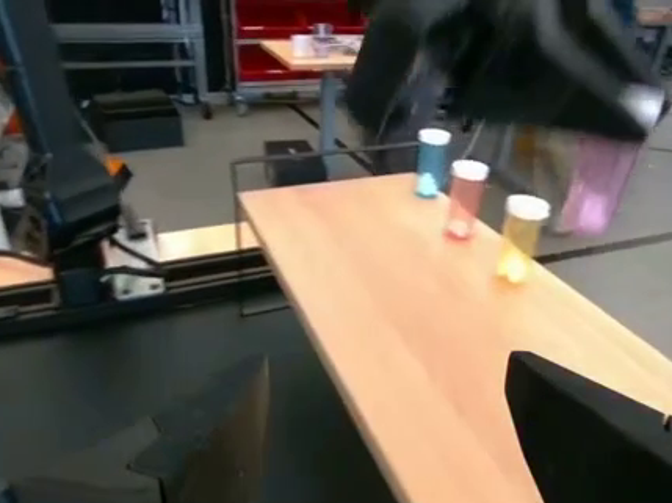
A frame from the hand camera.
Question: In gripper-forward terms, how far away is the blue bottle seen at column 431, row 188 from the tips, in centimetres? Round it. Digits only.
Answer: 40

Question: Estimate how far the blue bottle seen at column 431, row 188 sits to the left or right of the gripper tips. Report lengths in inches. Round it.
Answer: 3 right

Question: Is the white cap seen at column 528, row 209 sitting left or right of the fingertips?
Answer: right

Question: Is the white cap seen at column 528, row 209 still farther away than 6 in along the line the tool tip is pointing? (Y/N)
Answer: Y

